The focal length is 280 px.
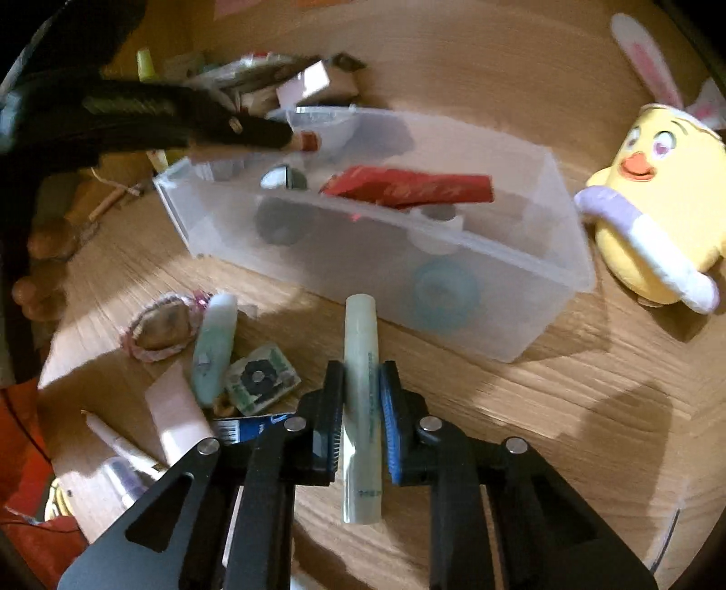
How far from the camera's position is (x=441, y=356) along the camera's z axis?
144 millimetres

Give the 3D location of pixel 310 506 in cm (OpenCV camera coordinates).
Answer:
(-2.1, 9.1, 9.9)

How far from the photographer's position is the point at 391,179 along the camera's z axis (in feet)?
0.66

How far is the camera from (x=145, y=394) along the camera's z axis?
11.8 cm

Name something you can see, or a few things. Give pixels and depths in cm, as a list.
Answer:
- green card [261,379]: 12.8 cm
- mint tube [213,350]: 13.8 cm
- pale green tube [360,399]: 10.7 cm
- pink pouch [179,415]: 11.0 cm
- bin [498,272]: 9.6 cm

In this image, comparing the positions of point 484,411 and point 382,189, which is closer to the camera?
point 484,411

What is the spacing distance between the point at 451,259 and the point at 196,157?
4.89 inches

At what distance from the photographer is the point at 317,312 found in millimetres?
167

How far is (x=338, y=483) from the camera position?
106 millimetres

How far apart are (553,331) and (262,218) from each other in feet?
0.61

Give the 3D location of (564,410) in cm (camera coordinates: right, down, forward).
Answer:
(11.4, 6.0, 11.6)

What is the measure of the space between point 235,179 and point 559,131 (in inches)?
13.07

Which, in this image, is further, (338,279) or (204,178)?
(204,178)

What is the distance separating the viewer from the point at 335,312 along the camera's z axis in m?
0.17

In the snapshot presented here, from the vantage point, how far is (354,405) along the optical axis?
4.20 inches

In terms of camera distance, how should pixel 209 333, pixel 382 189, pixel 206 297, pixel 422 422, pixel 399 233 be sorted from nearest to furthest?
pixel 422 422, pixel 399 233, pixel 209 333, pixel 206 297, pixel 382 189

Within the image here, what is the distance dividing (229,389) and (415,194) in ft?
0.57

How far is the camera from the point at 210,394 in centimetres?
12.4
